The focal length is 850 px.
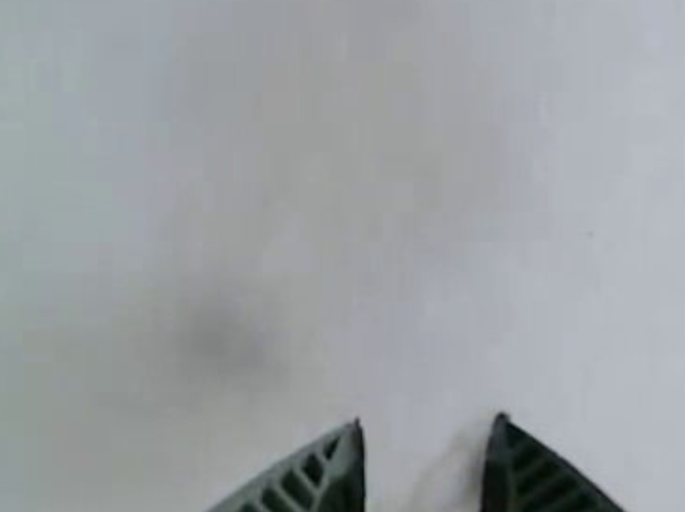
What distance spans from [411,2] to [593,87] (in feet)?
0.122

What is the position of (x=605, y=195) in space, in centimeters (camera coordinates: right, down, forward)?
(4.9, -1.1, 15.6)

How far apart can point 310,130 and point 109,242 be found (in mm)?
44

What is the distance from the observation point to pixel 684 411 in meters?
0.155

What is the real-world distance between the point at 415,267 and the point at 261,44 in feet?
0.167

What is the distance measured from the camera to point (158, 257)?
164mm

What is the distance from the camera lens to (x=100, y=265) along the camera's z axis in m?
0.165

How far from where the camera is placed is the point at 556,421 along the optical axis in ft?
0.514

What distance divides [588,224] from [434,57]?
4.2 cm

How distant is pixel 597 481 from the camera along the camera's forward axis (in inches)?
6.15

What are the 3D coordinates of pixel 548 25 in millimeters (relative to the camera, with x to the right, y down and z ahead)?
(38, -43, 158)

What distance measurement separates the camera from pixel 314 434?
15.9 cm

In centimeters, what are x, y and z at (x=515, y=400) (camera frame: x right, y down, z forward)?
(3.2, 2.7, 15.7)

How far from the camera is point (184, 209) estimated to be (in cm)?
16.4

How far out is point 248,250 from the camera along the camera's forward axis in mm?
162

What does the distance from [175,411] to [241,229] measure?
0.120ft

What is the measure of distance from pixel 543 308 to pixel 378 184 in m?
0.039

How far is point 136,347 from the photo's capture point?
16.4 centimetres
